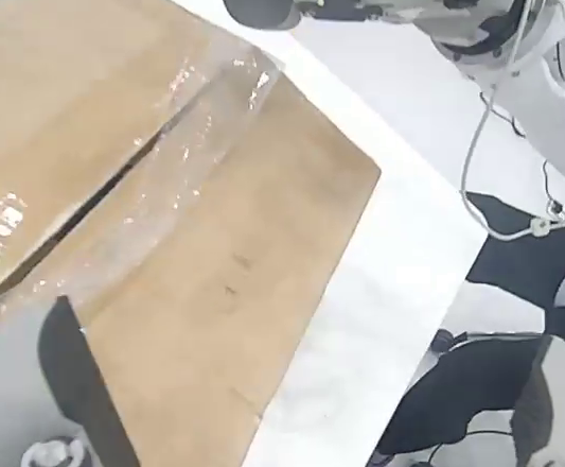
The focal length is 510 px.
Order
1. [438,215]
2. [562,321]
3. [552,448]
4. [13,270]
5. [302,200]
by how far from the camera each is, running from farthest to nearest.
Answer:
[562,321] → [438,215] → [302,200] → [13,270] → [552,448]

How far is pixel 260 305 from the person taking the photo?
260 millimetres

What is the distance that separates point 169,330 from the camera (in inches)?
9.16

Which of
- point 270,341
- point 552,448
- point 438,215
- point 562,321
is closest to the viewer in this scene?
point 552,448

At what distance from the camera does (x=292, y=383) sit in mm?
428

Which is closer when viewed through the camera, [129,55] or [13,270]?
[13,270]

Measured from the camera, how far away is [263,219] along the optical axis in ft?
0.96

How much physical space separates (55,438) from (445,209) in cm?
62.6

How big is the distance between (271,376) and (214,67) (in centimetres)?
19.9

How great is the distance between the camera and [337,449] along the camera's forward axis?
0.41 metres

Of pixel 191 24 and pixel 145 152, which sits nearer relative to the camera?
pixel 145 152

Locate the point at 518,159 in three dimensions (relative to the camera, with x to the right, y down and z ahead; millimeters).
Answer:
(1022, -323, 2191)

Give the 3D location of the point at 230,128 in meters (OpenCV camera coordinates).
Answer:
(-0.030, -0.060, 0.318)

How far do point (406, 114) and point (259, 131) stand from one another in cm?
175.9

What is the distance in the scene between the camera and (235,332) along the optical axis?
246mm

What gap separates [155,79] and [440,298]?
0.39 metres

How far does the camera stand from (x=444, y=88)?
7.316ft

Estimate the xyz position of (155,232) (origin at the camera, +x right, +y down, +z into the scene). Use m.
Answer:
(-0.062, 0.000, 0.258)

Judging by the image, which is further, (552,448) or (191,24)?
(191,24)

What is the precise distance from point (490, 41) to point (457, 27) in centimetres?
2.1

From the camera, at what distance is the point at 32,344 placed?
95 mm

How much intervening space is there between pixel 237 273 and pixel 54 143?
106 millimetres

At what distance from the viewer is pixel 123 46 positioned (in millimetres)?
318
